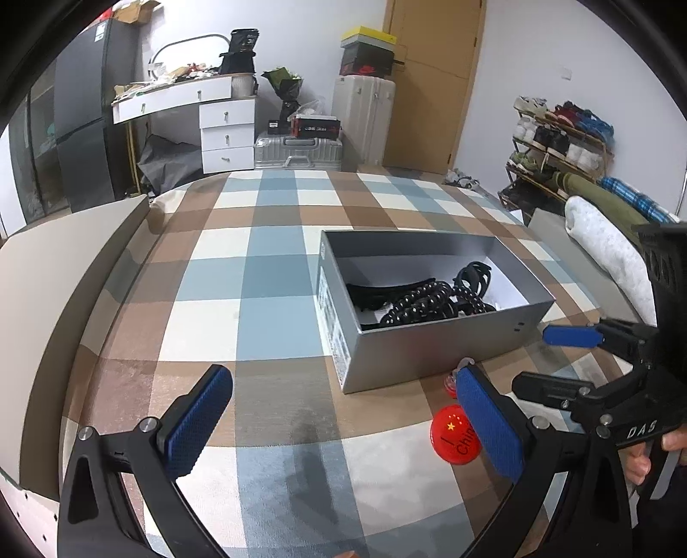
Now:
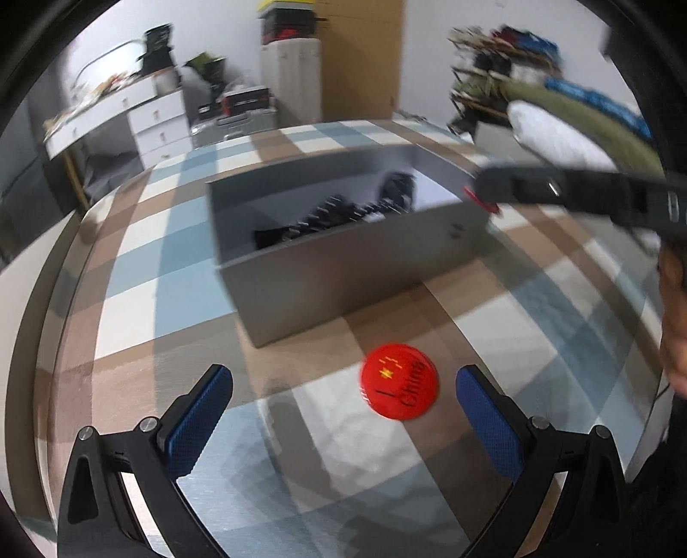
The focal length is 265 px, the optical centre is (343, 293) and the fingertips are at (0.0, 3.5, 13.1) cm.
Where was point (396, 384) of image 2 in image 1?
[456, 436]
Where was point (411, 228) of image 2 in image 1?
[488, 323]
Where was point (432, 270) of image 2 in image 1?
[490, 353]
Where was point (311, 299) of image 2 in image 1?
[400, 365]
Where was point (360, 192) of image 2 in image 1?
[442, 269]
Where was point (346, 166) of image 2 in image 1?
[435, 246]
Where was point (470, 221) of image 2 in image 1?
[530, 320]
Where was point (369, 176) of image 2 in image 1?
[451, 257]
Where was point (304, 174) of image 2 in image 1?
[401, 246]
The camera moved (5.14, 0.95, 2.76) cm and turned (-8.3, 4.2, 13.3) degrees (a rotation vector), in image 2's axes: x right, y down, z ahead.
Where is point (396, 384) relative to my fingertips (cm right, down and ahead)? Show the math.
Match in image 1: (456, 436)
Lens distortion: too large to triangulate
Estimated depth ~ 12.9 cm
Right of the camera ~ 2.7 cm
Down from the camera ~ 4.7 cm
Offset = (right, down, depth) - fingertips = (2.7, 4.7, 12.9) - (0.0, 3.5, 13.1) = (2.7, 1.2, -0.2) cm
Between the fingers? maybe
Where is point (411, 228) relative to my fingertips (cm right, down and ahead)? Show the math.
Match in image 1: (488, 323)
Lens distortion: too large to triangulate
Estimated depth ~ 13.5 cm
Right of the camera ~ 3.6 cm
Down from the camera ~ -3.5 cm
Offset = (right, down, depth) - fingertips = (3.6, -3.5, 13.5) - (0.0, 3.5, 13.1) = (3.6, -7.0, 0.4) cm
Between the fingers? no
